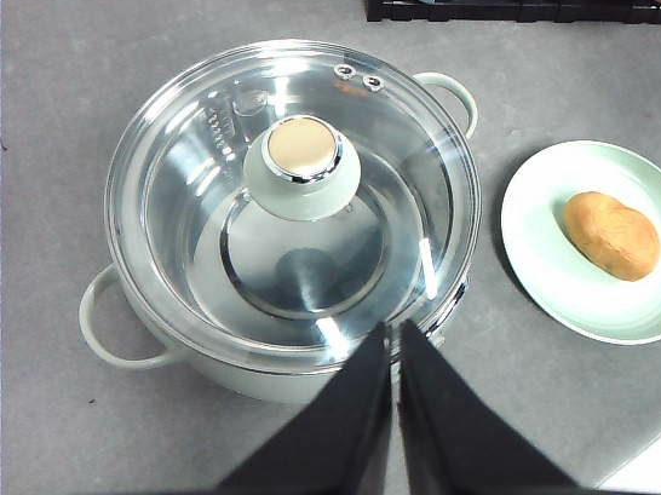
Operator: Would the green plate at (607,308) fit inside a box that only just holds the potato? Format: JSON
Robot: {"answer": "no"}
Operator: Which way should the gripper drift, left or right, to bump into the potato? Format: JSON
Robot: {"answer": "right"}
